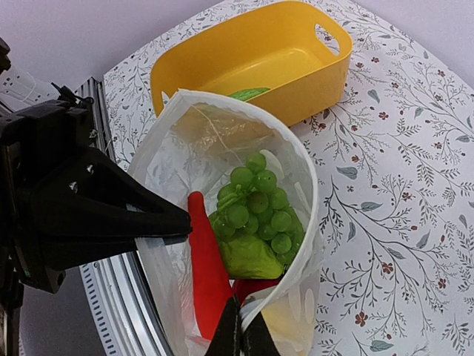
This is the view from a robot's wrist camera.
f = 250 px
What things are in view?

Yellow bin, white bag, green grapes, long red item, floral tablecloth, black gripper

Along the approach vector, what's the offset from the TCP to the yellow plastic basket at pixel (326, 74)? In centimetres, please. Round it. Digits only.

27

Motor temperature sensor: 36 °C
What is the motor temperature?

36 °C

Estimate the sideways and vertical offset of the yellow plastic basket at pixel (326, 74) from the gripper's line of sight. In centimetres, please. Round it. Digits only. Positive means right and down.

(12, -8)

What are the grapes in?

A white bag

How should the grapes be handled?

Grip them gently so they don't get crushed.

